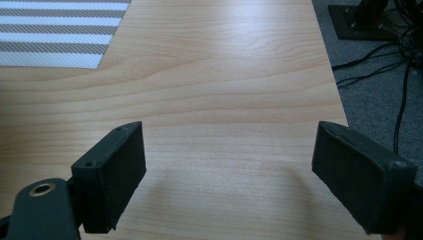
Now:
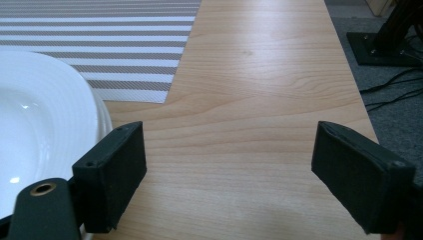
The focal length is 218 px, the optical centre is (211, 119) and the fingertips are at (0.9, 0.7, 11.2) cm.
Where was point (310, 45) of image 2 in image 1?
[277, 1]
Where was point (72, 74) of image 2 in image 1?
out of view
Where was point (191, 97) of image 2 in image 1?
[130, 61]
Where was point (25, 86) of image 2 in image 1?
out of view
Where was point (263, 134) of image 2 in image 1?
[212, 102]
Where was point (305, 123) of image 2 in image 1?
[263, 88]
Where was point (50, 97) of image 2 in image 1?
out of view
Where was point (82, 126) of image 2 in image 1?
out of view
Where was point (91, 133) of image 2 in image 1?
out of view
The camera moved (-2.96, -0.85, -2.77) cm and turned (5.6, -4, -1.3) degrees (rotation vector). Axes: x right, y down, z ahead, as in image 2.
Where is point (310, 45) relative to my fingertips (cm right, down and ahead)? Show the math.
In image 1: (277, 1)
Lens distortion: small
Without the rotation = (277, 1) rotated by (-5.6, 4, 1.3) degrees = (293, 26)
Disparity in y = 26 - 45 = -19 px
Pixels from centre = 26 - 119 = -93 px
Depth = (focal length * move down - pixels from centre * move ahead) / disparity = (218 * (-0.85) - (-93) * (-2.77)) / (-19) = (-185.3 - 257.61) / (-19) = -442.91 / (-19) = 23.3 cm
Right of the camera ~ 10.8 cm
Down from the camera ~ -8.0 cm
Offset = (right, down, depth) - fingertips = (10.8, -8.0, 23.3) - (0.9, 0.7, 11.2) = (9.9, -8.7, 12.1) cm
If I closed now, would that point be between the fingertips? no
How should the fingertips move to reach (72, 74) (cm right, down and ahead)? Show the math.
In image 1: out of view, so can't triangulate
Depth ~ 13.9 cm
Right of the camera = (x - centre x) * depth / focal length = (72 - 211) * 13.9 / 218 = -8.9 cm
Down from the camera = (y - centre y) * depth / focal length = (74 - 119) * 13.9 / 218 = -2.9 cm
Offset = (right, down, depth) - fingertips = (-8.9, -2.9, 13.9) - (0.9, 0.7, 11.2) = (-9.8, -3.6, 2.7) cm
If I closed now, would that point be between the fingertips? no
